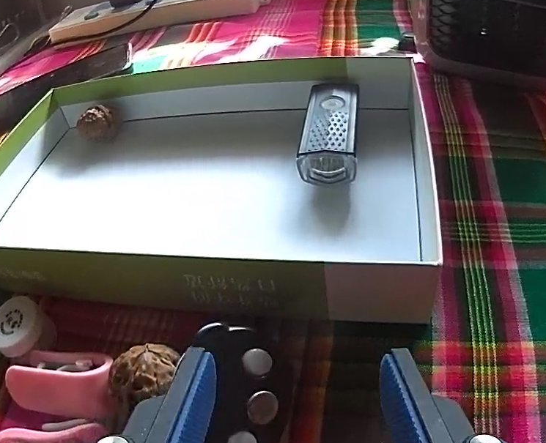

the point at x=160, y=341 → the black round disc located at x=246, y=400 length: 5.7 centimetres.
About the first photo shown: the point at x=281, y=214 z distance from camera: 20.9 centimetres.
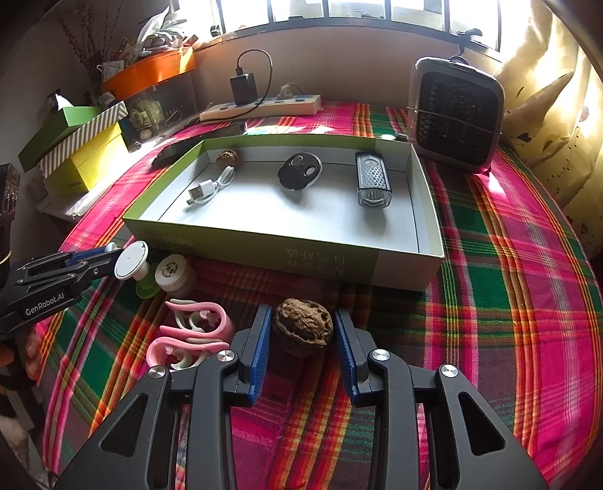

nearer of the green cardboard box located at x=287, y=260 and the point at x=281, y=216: The green cardboard box located at x=287, y=260.
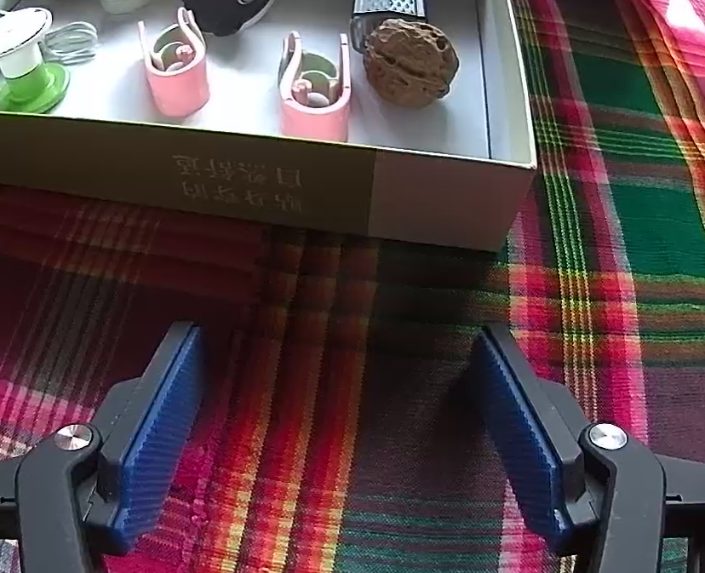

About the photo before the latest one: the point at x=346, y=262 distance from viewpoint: 12.7 centimetres.
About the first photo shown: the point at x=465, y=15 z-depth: 24.0 centimetres.
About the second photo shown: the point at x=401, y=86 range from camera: 40.4 centimetres.
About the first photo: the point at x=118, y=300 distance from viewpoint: 18.0 centimetres.
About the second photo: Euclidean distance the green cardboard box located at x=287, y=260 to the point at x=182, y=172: 17.7 centimetres.
